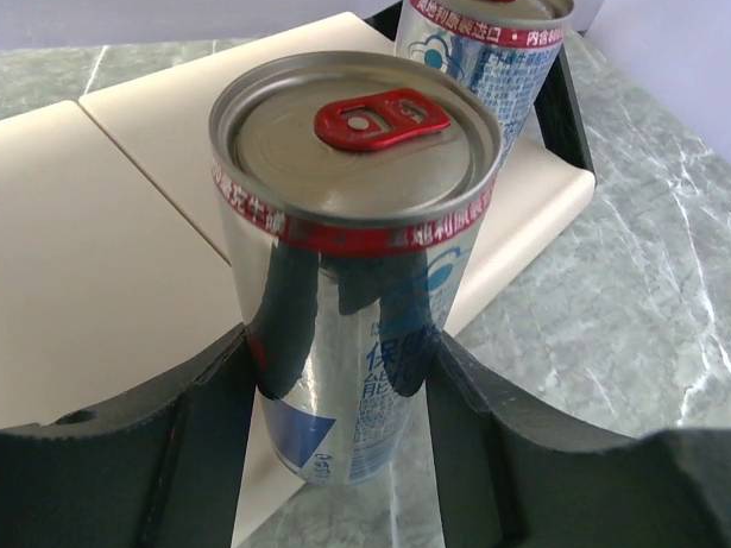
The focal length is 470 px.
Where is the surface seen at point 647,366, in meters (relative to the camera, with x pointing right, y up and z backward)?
(0.162, -0.053, -0.266)

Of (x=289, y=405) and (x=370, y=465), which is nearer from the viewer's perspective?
(x=289, y=405)

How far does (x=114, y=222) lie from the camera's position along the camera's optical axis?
0.747ft

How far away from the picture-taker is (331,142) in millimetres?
80

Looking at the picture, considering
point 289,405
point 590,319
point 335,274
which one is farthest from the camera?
point 590,319

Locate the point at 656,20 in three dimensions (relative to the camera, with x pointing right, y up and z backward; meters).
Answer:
(0.298, 0.259, -0.475)

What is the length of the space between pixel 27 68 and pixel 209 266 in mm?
233

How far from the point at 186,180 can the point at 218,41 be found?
0.193 meters

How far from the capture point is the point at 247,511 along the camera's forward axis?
0.175 meters

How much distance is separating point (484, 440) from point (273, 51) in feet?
1.091

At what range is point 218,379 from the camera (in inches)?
4.01

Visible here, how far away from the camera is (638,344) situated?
27.4 centimetres

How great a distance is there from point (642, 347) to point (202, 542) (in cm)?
26.7

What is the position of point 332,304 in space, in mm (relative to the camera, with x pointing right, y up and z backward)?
(-6, -6, -83)

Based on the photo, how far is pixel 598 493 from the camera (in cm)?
4.5

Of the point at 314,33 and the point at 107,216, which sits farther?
the point at 314,33

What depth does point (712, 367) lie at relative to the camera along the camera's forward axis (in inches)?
10.78

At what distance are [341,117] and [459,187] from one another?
0.083ft

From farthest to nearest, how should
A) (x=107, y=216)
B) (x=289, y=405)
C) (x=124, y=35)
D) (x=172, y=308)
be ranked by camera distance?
1. (x=124, y=35)
2. (x=107, y=216)
3. (x=172, y=308)
4. (x=289, y=405)

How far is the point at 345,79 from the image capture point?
0.310 ft

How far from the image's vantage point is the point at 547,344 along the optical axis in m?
0.262

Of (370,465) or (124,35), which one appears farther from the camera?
(124,35)

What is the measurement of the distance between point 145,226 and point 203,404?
0.541 feet
